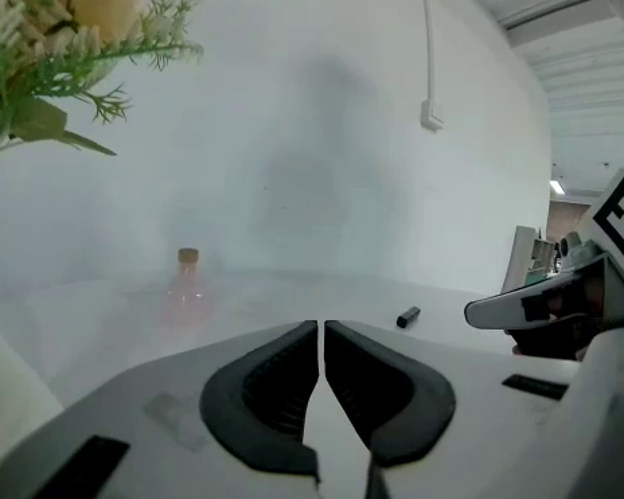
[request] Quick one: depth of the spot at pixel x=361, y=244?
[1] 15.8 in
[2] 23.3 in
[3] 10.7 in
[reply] 2
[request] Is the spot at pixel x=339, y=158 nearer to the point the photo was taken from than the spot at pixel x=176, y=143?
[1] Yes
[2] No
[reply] 2
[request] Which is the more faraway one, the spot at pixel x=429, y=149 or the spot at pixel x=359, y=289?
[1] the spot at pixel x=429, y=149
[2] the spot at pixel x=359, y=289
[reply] 1
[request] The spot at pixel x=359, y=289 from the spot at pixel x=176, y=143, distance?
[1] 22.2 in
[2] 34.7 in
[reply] 1
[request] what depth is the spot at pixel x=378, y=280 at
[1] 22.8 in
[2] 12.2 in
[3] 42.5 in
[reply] 1
